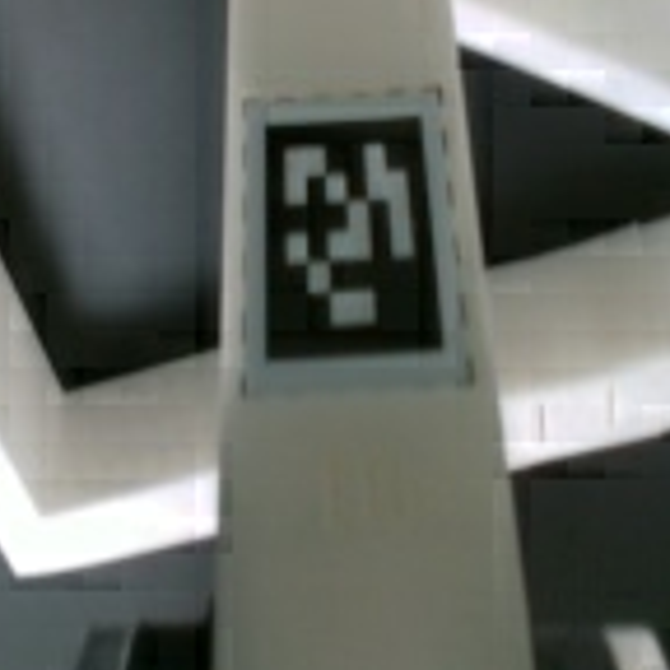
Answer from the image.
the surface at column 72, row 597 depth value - 34 centimetres
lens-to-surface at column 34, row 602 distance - 34 centimetres
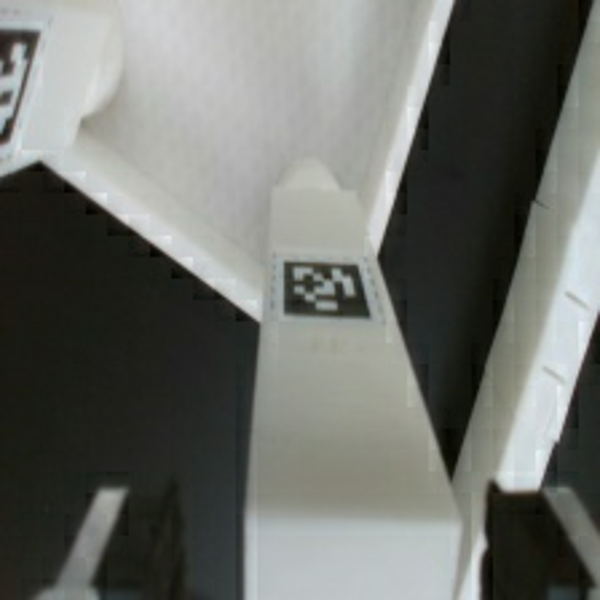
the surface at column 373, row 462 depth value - 7 centimetres
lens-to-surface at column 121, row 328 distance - 20 centimetres
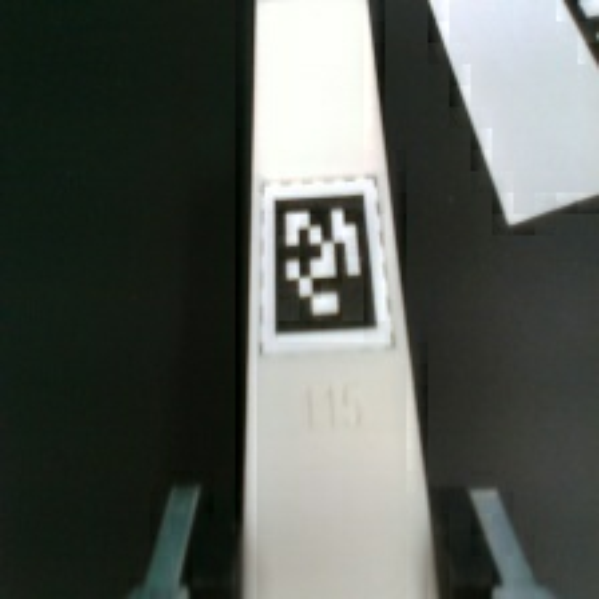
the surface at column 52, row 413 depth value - 11 centimetres
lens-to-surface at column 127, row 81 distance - 16 centimetres
